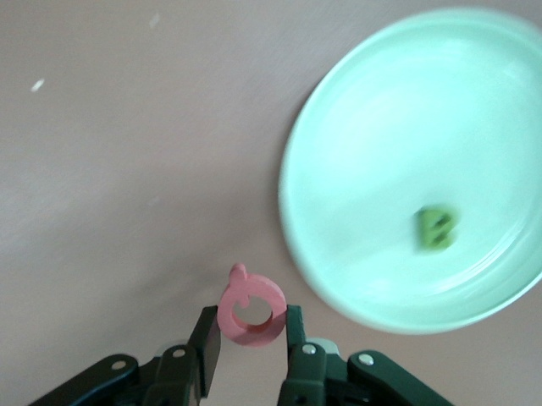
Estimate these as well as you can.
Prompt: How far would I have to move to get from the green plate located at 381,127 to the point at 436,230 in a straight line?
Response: 82 millimeters

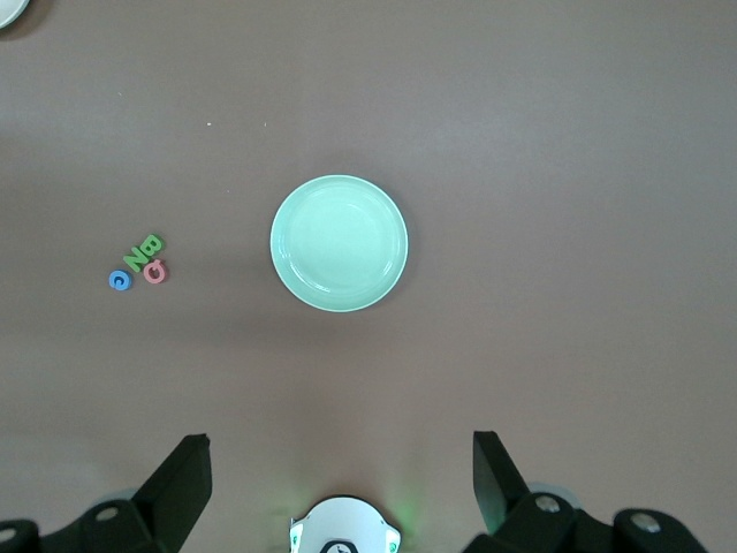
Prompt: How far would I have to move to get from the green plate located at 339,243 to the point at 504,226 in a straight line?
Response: 245 millimeters

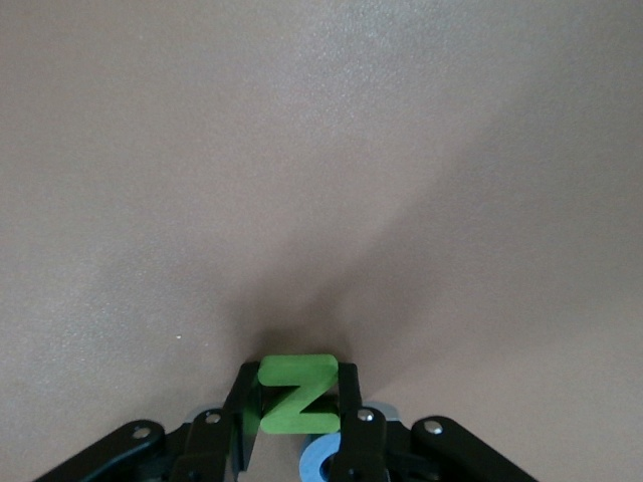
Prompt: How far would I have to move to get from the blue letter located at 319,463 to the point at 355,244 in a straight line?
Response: 90 millimeters

